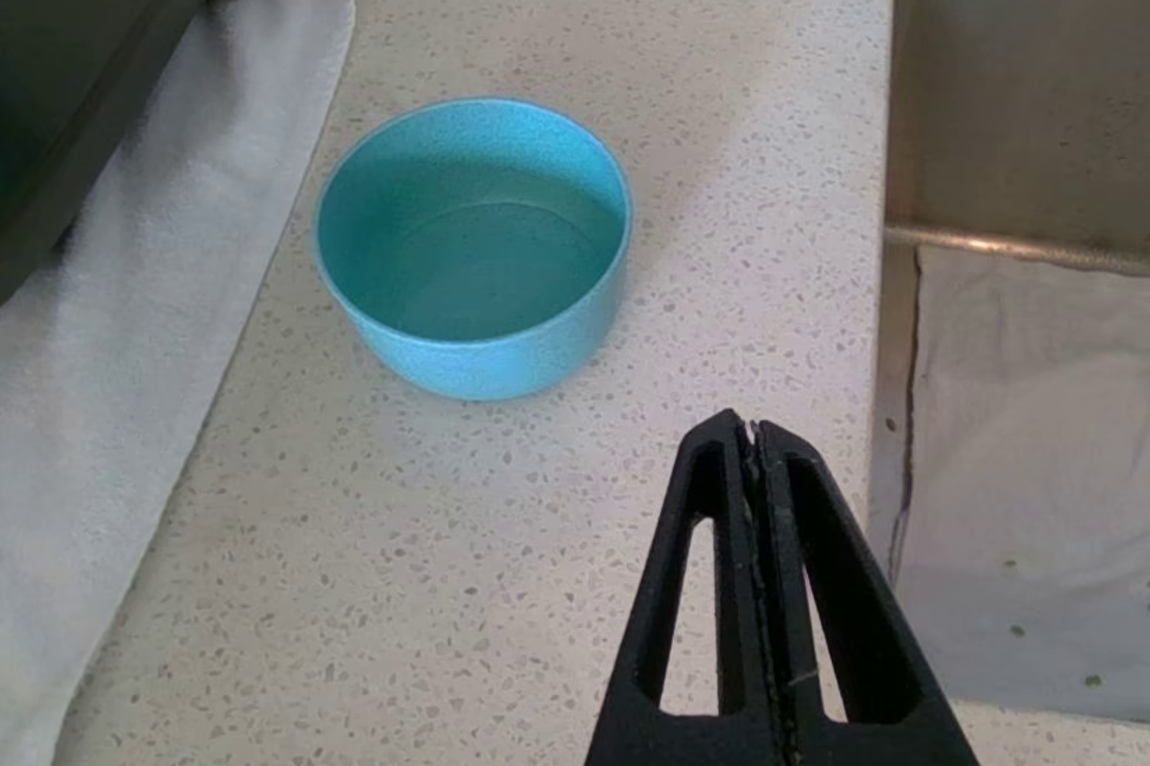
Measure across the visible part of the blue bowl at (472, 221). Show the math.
Real size ≈ 10.6 cm
Endpoints: (445, 396), (492, 99)
Size in the image = √((492 − 445)² + (396 − 99)²) = 301 px
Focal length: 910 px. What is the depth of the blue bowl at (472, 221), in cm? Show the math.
Distance = focal length × real size ÷ size in the image = 910 × 10.6 ÷ 301 = 32.0 cm
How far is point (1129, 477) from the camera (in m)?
0.54
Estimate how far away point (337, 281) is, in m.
0.31
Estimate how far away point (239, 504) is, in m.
0.32
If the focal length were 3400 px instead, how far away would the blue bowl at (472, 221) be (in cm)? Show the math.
Distance = focal length × real size ÷ size in the image = 3400 × 10.6 ÷ 301 = 119.7 cm
